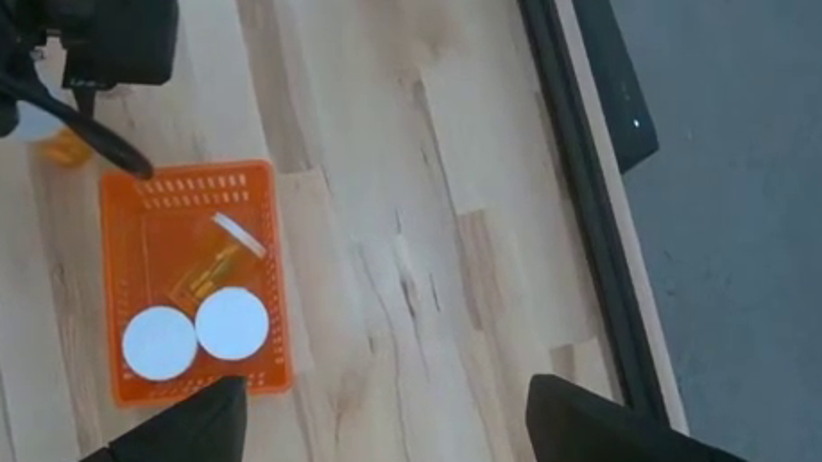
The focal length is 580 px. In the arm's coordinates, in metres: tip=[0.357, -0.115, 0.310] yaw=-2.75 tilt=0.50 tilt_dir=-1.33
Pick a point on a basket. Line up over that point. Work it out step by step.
Basket: pixel (194, 285)
Spot straight below the gripper: (309, 379)
Error right in the picture ≈ -0.084 m
Error up in the picture ≈ 0.067 m
Picture right, in the arm's axes = (cos(yaw), sin(yaw)) = (cos(-2.75), sin(-2.75)) = (-0.924, -0.382)
Picture up, in the arm's axes = (-sin(yaw), cos(yaw)) = (0.382, -0.924)
Move = error right × picture right + error up × picture up = -0.084 × (-0.924, -0.382) + 0.067 × (0.382, -0.924) = (0.103, -0.030) m
Goal = tip + move = (0.357, -0.115) + (0.103, -0.030) = (0.460, -0.145) m
Distance to move = √(0.103² + (-0.030)²) = 0.107 m
Lined up before moving (within 0.02 m)? 0.107 ≥ 0.02, so no
